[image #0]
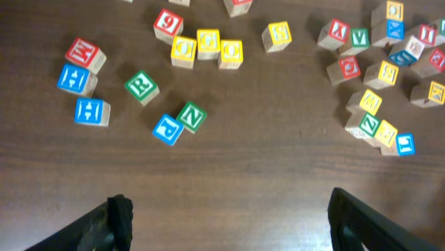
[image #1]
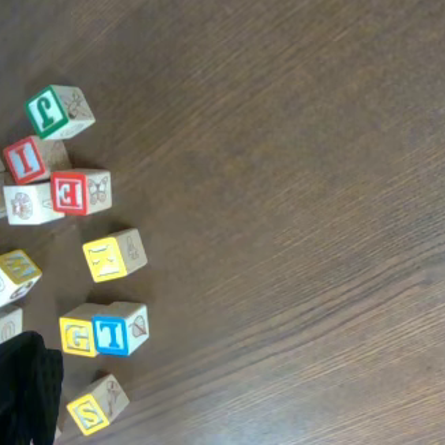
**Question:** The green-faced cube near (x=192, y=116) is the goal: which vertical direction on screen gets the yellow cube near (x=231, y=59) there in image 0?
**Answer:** down

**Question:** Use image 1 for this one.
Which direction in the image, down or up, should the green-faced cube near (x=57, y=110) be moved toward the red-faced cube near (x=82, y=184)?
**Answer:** down

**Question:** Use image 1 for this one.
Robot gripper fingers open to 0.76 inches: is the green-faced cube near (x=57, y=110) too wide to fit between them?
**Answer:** yes

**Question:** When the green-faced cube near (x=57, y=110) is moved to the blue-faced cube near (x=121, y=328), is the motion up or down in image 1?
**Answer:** down

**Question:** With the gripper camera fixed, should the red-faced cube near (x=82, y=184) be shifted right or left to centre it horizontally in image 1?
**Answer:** right

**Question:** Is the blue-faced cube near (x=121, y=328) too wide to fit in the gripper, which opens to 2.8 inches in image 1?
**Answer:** no

